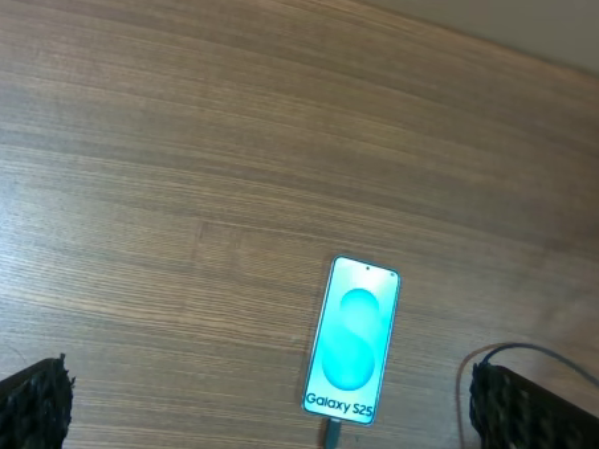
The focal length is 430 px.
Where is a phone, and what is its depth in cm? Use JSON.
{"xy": [362, 290], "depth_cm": 41.4}
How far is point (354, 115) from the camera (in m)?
0.458
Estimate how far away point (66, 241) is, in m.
0.376
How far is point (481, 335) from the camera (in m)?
0.439
